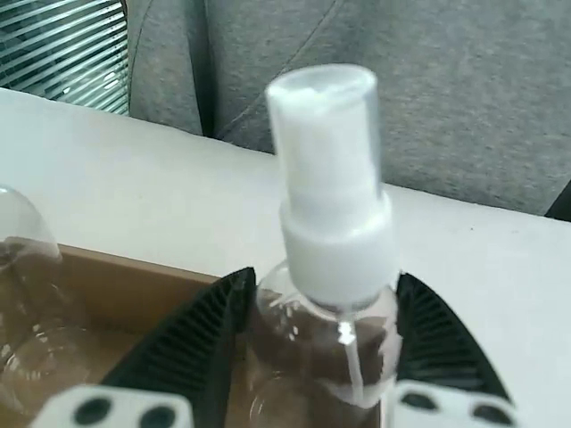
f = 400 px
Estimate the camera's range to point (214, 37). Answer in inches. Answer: Approximately 12.0 in.
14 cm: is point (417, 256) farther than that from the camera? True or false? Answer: True.
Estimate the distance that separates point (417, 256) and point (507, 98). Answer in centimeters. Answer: It's about 12.0 cm.
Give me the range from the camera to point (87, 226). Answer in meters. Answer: Approximately 0.252 m.
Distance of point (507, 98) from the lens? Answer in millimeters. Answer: That's 264 mm.
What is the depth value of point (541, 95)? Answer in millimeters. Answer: It's about 262 mm away.
